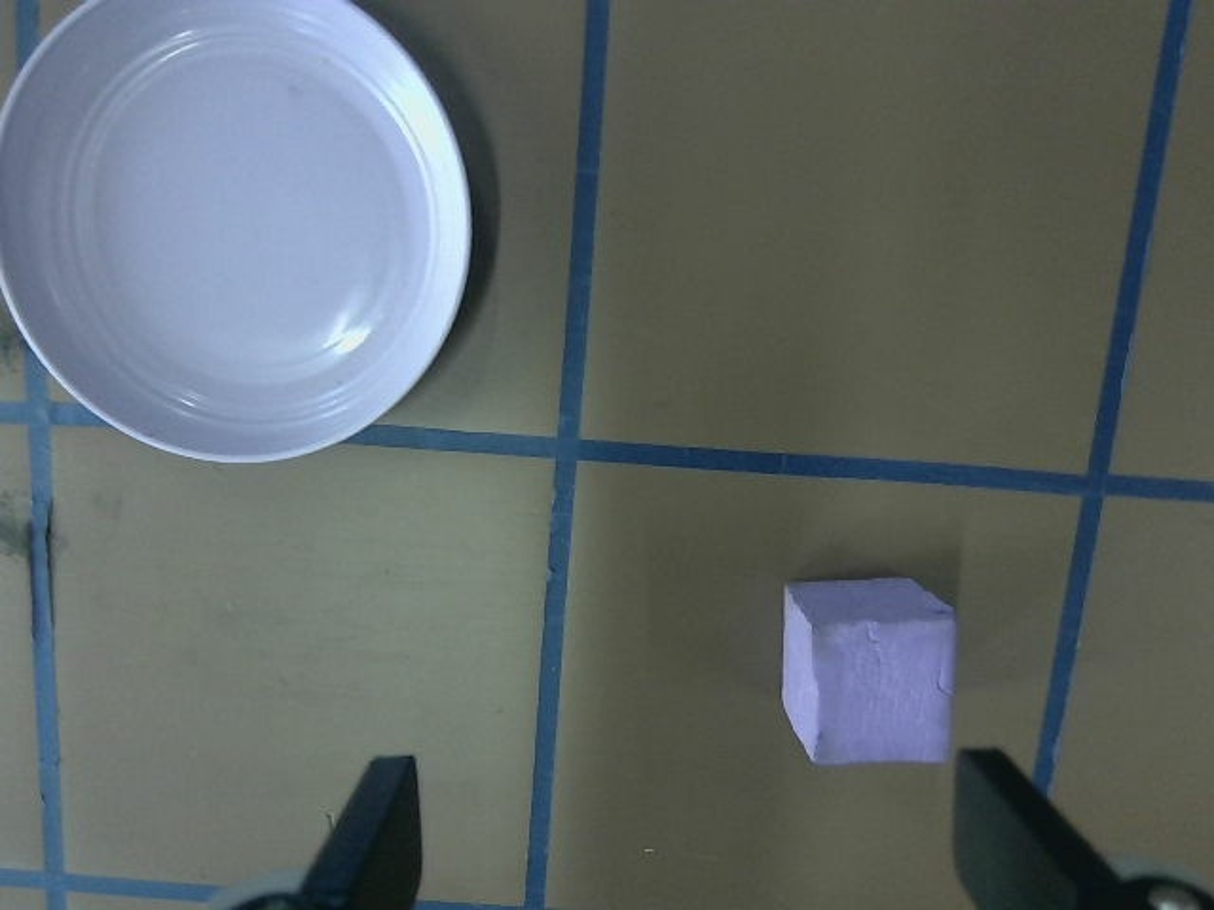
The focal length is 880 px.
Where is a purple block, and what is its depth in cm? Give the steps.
Pixel: (869, 645)
Opposite edges: (869, 581), (869, 761)
Size in pixels = 761 - 581 = 180 px
Real size ≈ 7.7 cm
Distance from the camera = focal length * real size / size in pixels = 880 * 7.7 / 180 = 37.6 cm
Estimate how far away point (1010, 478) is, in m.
0.395
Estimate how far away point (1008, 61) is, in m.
0.365
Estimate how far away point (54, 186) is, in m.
0.368
